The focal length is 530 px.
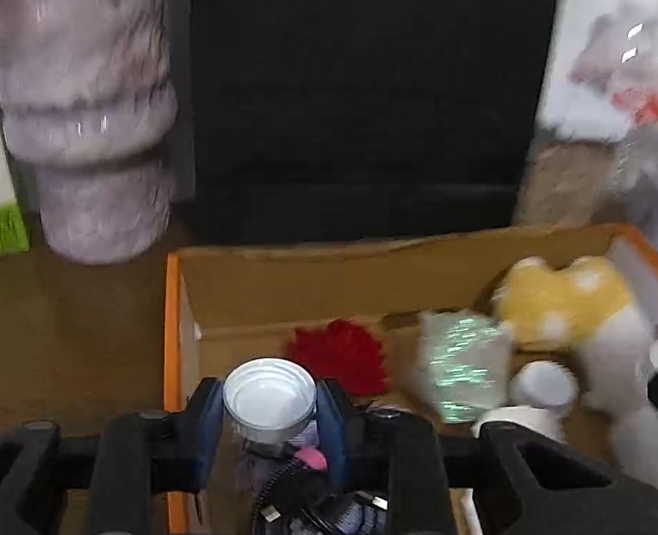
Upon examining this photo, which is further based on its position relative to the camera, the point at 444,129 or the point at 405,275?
the point at 444,129

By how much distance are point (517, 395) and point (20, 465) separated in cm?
29.3

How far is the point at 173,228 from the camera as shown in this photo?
1.417 feet

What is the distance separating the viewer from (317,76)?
1.096 feet

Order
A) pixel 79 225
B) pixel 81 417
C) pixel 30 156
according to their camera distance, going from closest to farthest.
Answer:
pixel 81 417 → pixel 30 156 → pixel 79 225

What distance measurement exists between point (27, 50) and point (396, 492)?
0.33 m

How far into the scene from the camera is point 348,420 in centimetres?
10.9

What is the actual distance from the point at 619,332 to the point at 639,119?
0.913ft

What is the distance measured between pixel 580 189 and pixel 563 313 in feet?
0.56

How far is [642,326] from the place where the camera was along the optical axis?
30.8cm

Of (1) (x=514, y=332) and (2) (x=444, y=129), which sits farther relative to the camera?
(2) (x=444, y=129)

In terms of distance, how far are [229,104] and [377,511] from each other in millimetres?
262

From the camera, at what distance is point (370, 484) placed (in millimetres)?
98

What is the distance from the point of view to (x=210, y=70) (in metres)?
0.32

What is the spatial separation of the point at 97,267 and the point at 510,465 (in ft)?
1.22

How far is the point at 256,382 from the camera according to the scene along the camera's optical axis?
5.76 inches

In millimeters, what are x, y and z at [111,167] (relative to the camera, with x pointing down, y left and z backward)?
(-71, 154, -349)

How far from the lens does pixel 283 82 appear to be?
13.10 inches

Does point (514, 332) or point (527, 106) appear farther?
point (527, 106)

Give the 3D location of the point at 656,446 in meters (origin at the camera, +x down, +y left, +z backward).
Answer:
(0.100, -0.188, -0.245)

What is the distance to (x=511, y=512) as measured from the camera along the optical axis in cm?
7.3

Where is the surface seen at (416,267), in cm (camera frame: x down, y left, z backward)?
(0.0, -5.7, -33.8)

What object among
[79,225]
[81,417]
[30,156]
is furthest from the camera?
[79,225]
